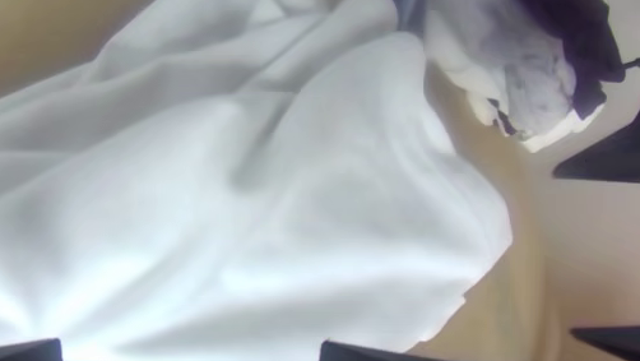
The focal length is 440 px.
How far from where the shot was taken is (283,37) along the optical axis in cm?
19.4

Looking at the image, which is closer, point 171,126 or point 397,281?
point 171,126

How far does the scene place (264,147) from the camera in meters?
0.16

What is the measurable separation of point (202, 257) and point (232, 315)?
0.03 meters

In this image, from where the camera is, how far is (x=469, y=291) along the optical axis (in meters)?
0.41

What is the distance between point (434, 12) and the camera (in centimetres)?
38.4

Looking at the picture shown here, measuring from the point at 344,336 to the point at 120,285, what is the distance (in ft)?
0.32

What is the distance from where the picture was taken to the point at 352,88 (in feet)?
0.65

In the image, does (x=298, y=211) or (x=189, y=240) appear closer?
(x=189, y=240)

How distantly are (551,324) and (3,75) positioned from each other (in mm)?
793

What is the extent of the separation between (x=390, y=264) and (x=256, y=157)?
80mm

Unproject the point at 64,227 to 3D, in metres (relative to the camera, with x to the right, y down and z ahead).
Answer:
(-0.079, 0.014, 0.120)

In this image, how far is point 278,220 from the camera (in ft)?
0.54

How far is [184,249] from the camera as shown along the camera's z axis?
0.14 m

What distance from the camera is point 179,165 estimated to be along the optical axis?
0.14 meters

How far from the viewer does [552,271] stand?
0.70 m

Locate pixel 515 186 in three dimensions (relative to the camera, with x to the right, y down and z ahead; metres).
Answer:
(0.290, 0.000, 0.601)

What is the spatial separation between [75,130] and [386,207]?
136 millimetres

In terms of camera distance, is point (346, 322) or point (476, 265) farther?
point (476, 265)

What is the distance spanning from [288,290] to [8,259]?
0.339 feet

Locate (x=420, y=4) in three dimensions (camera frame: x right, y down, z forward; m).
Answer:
(0.106, -0.169, 0.398)

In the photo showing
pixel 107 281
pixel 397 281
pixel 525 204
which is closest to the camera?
pixel 107 281

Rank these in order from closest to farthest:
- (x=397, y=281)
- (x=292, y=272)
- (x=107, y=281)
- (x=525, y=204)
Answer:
(x=107, y=281) → (x=292, y=272) → (x=397, y=281) → (x=525, y=204)
